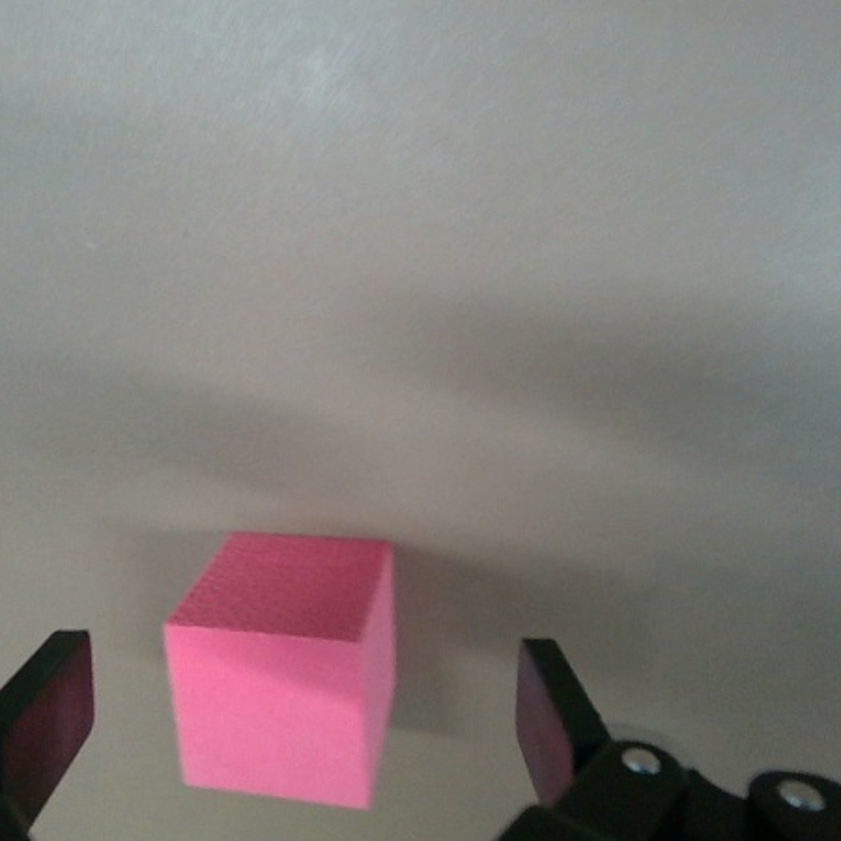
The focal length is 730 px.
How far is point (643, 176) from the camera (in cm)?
21.0
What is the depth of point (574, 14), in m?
0.201
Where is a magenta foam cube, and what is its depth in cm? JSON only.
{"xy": [281, 636], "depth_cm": 20.8}
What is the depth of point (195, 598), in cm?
22.6
